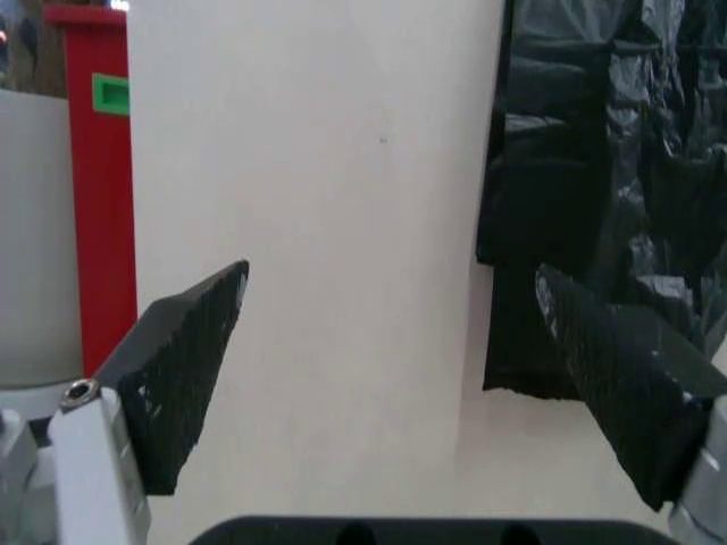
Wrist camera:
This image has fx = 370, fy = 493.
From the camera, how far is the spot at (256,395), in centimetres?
45.9 cm.
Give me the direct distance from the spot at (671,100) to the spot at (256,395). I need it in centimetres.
50.8 cm.
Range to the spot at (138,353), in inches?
3.2 in.
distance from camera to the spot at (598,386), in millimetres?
93 mm.
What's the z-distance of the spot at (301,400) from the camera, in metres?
0.461 m.
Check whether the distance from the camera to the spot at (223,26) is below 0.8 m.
Yes.
